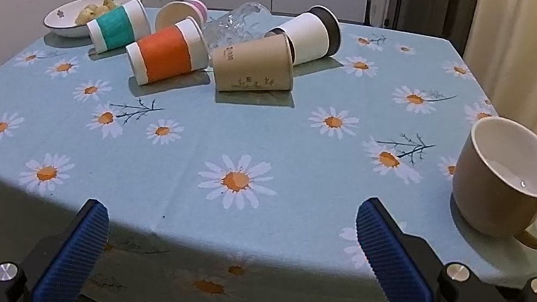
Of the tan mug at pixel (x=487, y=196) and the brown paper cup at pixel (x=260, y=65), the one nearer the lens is the tan mug.
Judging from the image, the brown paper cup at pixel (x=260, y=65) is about 0.088 meters long.
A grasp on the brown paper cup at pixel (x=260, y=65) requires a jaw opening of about 0.056 meters.
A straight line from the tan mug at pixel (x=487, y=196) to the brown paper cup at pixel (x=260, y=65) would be 0.264 meters long.
